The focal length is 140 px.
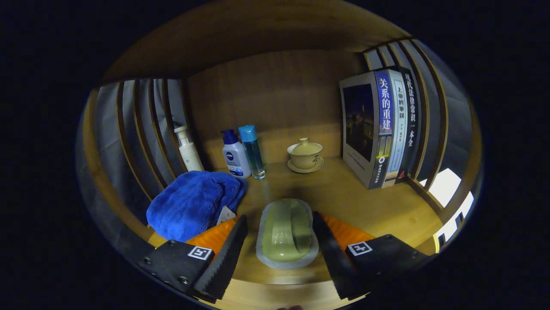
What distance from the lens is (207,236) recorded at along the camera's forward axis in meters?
0.093

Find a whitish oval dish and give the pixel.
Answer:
(263, 253)

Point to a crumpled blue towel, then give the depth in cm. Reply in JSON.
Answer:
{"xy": [193, 204], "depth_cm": 17.4}

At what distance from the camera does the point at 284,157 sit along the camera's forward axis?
417 mm

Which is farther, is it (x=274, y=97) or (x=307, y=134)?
(x=307, y=134)

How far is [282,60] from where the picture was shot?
283mm

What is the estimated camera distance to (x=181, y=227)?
0.141 metres

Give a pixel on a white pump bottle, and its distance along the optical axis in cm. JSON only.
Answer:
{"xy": [189, 150], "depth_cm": 30.8}

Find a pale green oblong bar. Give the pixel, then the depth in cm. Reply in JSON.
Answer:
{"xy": [287, 228], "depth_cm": 13.3}

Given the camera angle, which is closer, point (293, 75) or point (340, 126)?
point (293, 75)

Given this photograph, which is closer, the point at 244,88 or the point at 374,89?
the point at 374,89

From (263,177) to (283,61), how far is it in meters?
0.360

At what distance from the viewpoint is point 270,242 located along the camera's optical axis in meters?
0.126

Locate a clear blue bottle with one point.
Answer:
[253, 150]

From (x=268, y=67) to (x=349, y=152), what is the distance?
335mm

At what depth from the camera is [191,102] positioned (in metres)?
0.343

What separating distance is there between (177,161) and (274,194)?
26.9 cm

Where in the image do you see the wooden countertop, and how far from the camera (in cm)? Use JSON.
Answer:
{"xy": [369, 206], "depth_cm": 19.8}

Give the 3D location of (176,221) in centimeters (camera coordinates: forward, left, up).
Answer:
(15.1, 15.6, -10.7)

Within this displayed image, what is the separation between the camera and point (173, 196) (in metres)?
0.202

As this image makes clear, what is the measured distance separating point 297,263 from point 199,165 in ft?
1.137

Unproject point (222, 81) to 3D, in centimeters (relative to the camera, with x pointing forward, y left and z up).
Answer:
(31.5, 16.1, 25.9)

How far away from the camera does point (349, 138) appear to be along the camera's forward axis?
1.025ft
